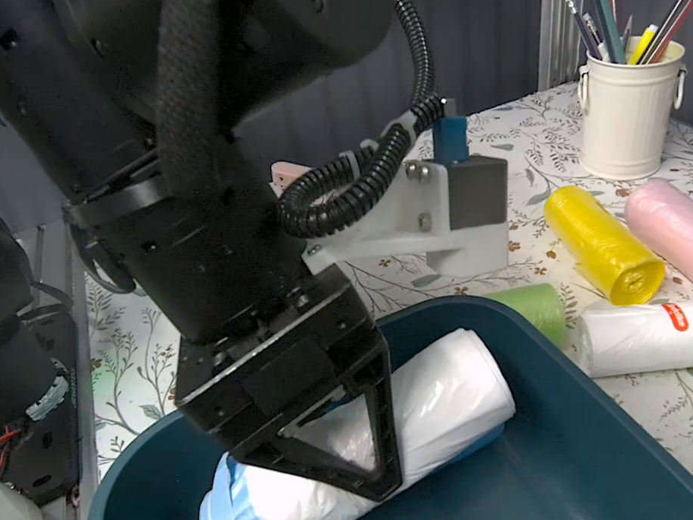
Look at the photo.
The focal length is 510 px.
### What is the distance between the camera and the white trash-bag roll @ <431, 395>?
8.7 in.

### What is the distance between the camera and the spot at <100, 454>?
15.4 in.

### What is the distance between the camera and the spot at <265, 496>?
8.7 in.

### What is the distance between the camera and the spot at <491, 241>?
8.4 in.

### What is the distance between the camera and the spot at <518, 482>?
11.2 in.

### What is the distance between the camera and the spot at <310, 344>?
6.6 in.

